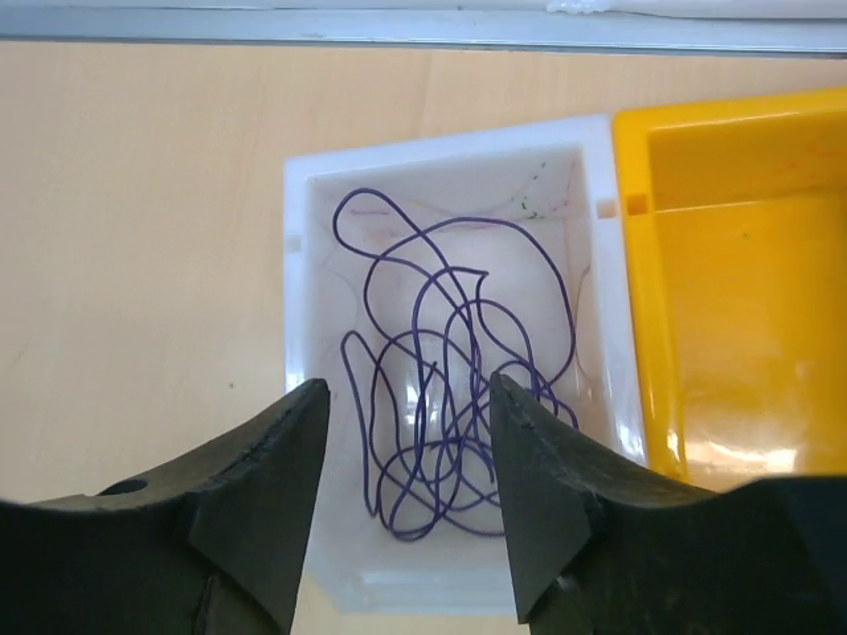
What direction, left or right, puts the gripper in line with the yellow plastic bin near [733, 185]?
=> right
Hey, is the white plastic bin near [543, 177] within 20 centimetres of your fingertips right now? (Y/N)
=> Y
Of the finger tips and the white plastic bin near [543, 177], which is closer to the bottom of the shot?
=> the finger tips
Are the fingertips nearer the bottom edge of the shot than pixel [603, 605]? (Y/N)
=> N
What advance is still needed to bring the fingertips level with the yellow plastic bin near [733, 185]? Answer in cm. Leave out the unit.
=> 10.0
